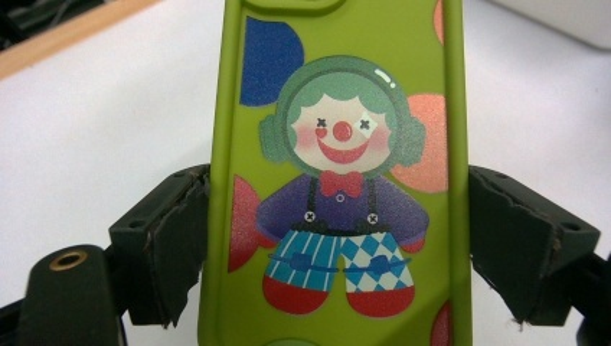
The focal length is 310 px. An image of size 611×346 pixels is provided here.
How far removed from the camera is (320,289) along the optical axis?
81 millimetres

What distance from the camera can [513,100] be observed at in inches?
8.84

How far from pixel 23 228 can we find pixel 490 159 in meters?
0.317

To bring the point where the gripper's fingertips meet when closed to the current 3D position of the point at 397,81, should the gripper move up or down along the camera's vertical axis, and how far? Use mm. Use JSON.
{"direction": "up", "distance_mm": 34}

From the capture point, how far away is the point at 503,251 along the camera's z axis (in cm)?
7.1

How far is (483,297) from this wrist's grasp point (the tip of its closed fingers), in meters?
0.111

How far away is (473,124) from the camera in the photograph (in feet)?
0.713

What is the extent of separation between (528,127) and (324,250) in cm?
20.2

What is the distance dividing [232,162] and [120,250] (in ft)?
0.114

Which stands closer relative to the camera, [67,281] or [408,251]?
[67,281]

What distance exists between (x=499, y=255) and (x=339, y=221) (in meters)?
0.038

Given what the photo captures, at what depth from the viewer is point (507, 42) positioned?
25.4 cm

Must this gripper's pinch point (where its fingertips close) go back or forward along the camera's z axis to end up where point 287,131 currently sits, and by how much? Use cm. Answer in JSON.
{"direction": "back", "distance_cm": 2.6}

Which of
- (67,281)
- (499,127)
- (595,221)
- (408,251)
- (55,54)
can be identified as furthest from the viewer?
(55,54)

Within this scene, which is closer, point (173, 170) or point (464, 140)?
point (464, 140)

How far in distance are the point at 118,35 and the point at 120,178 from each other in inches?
7.35

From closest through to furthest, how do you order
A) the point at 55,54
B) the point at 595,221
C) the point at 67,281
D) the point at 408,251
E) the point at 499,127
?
the point at 67,281 < the point at 408,251 < the point at 595,221 < the point at 499,127 < the point at 55,54

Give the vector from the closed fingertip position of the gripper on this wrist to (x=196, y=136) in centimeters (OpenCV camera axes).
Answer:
(-9.3, -3.6, 12.5)

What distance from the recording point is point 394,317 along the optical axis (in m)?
0.081

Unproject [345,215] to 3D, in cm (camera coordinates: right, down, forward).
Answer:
(1.1, 1.1, 8.4)

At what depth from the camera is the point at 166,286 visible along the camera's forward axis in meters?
0.067

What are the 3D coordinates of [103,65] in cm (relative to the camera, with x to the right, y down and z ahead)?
(-19.5, -10.4, 29.9)

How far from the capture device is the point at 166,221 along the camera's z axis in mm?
68

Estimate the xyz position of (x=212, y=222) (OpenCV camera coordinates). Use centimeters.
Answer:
(-2.5, 1.3, 8.4)

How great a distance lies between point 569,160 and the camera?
0.197 meters

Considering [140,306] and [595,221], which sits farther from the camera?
[595,221]
